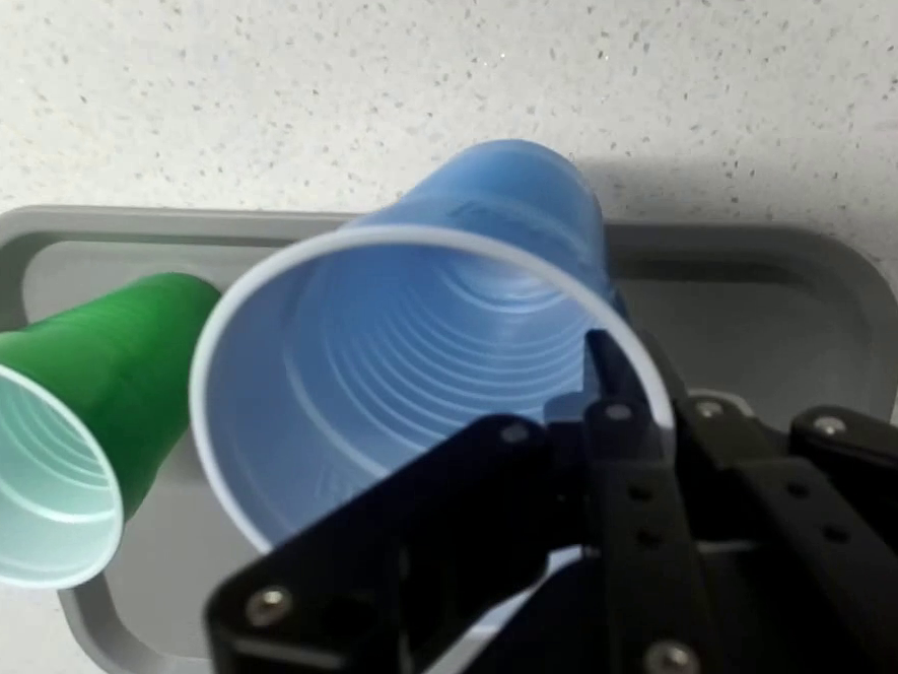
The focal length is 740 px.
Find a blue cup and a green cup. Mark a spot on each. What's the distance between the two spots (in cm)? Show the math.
Blue cup: pixel (401, 327), depth: about 21.4 cm
Green cup: pixel (26, 426), depth: about 29.9 cm
Offset across the image: about 16.7 cm
Depth offset = 29.9 - 21.4 = 8.5 cm
Total distance = sqrt(offset across the image^2 + depth offset^2) = sqrt(16.7^2 + 8.5^2) = 18.7 cm
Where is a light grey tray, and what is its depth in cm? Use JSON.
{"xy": [761, 301], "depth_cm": 30.3}
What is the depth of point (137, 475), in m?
0.251
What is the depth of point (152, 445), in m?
0.265
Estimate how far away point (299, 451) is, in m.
0.172
